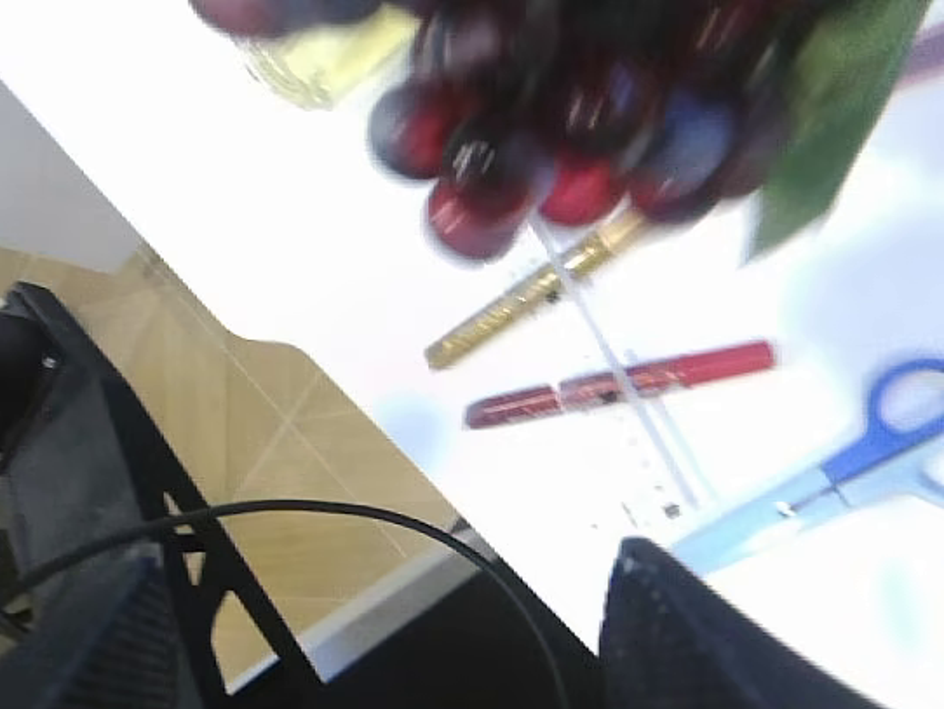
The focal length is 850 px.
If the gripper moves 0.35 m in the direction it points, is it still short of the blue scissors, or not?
No
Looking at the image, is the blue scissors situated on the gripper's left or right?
Right
